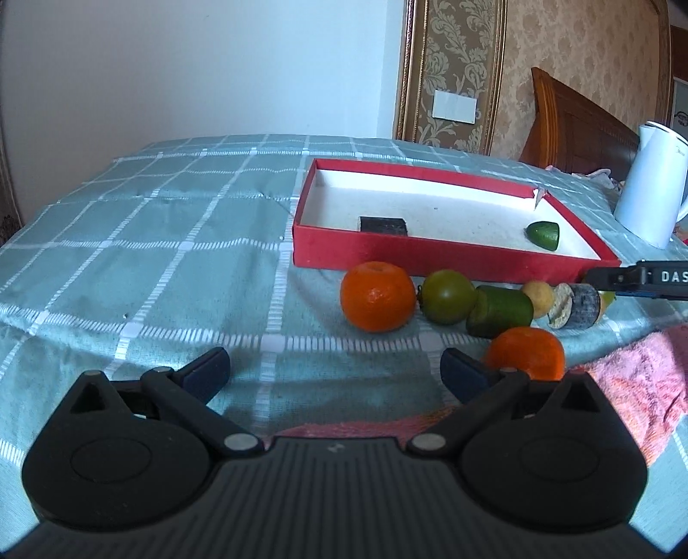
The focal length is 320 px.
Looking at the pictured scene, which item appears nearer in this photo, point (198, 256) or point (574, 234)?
point (198, 256)

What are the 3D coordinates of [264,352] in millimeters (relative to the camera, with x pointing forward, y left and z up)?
(166, 38, -44)

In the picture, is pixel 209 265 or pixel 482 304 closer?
pixel 482 304

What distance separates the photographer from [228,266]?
0.758 feet

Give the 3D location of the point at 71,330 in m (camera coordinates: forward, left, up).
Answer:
(0.156, 0.175, -0.039)

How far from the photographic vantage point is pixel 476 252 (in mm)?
217

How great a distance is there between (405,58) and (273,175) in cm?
63.8

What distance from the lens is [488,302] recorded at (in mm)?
173

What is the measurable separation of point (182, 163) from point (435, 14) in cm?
82.8

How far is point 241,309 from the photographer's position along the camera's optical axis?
0.637 ft

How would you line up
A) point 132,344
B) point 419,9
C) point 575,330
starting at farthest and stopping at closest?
point 419,9
point 575,330
point 132,344

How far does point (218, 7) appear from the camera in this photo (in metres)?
0.599

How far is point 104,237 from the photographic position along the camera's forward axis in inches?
10.07

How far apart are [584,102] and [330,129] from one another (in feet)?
4.191

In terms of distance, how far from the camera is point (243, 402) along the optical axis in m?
0.138

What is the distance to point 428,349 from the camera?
0.574 feet

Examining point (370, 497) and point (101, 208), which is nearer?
point (370, 497)

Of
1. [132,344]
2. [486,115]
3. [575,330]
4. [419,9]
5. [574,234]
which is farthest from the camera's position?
[486,115]

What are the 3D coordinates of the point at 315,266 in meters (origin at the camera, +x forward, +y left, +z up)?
(0.233, 0.014, 0.003)

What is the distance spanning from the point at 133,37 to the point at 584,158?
5.975 feet

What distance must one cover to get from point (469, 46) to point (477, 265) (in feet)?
3.133

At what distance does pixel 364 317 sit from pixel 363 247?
64mm

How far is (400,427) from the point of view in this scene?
5.00 inches
